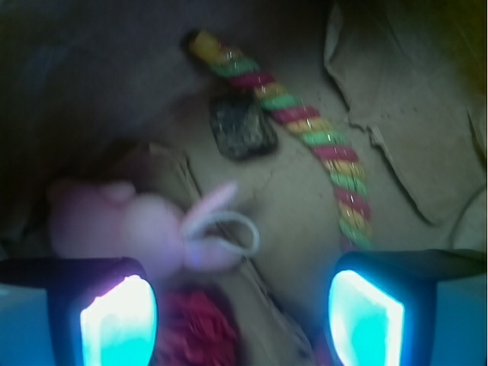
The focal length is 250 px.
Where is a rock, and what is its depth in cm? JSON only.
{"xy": [242, 130], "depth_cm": 12.7}
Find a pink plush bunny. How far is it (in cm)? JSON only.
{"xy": [130, 225], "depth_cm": 10.7}
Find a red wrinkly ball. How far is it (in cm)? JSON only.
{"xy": [202, 328], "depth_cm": 12.1}
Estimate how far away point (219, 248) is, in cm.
12.0
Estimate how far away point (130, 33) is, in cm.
11.0
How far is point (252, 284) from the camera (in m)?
0.143
